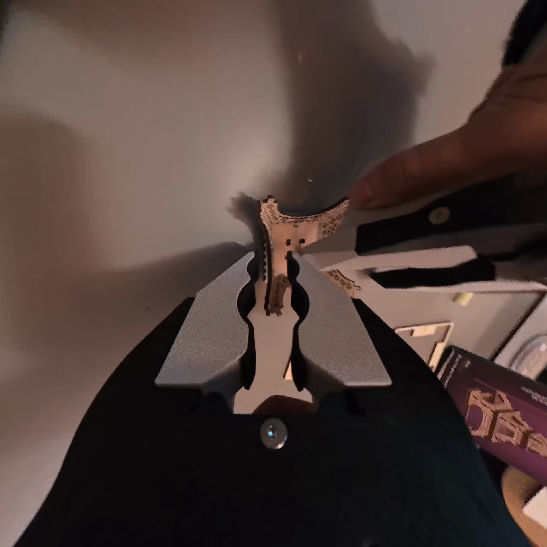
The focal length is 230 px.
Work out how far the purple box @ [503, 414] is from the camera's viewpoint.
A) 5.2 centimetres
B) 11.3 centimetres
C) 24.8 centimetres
C)

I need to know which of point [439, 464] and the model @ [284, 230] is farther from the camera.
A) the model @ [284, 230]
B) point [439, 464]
A)

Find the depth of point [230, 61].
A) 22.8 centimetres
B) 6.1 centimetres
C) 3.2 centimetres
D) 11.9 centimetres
D)

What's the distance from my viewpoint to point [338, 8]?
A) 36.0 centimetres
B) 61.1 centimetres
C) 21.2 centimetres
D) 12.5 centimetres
D)

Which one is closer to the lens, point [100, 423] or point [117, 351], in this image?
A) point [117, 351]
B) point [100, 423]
B)

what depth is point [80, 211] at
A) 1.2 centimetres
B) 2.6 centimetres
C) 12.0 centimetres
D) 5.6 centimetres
C)

